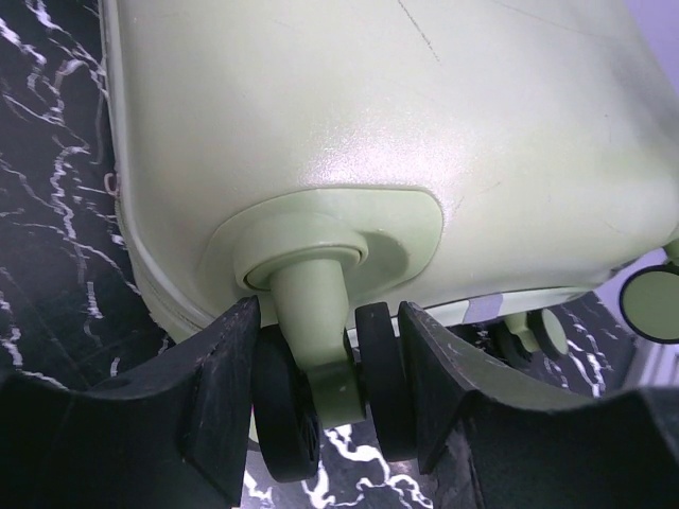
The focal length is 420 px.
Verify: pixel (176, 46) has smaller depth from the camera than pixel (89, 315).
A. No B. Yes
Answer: B
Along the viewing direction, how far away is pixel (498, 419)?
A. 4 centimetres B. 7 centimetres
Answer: B
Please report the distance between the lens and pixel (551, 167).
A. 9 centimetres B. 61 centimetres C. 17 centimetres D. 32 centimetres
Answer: C
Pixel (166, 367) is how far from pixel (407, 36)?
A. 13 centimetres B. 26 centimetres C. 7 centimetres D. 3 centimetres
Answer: A
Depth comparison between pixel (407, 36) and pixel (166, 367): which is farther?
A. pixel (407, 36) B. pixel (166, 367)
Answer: A
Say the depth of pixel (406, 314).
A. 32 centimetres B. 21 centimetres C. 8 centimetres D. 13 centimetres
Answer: D
